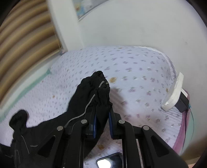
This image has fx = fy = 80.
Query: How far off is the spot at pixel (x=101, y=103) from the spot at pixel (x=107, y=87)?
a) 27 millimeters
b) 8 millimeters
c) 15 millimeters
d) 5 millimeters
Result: a)
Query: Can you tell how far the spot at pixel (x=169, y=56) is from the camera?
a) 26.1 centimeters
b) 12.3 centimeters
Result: a)
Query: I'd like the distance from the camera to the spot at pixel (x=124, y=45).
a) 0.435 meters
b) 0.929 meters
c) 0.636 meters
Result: a)
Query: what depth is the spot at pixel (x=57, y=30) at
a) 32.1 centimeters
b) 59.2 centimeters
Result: b)
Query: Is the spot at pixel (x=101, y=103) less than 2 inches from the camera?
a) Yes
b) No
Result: b)
